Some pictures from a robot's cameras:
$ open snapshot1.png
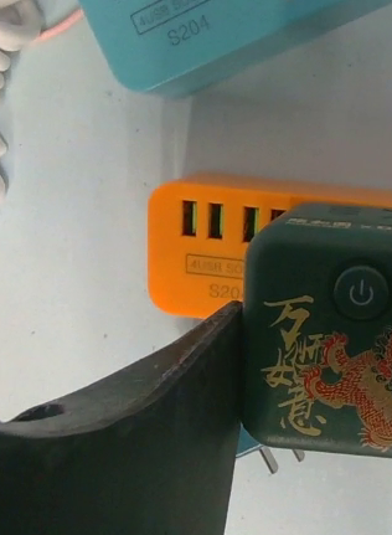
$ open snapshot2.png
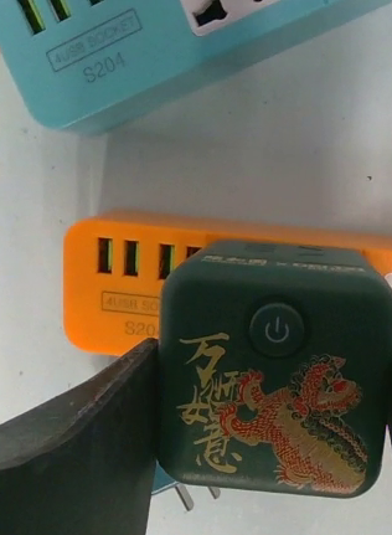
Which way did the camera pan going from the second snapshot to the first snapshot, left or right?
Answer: Left
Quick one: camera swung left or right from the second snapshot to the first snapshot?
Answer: Left
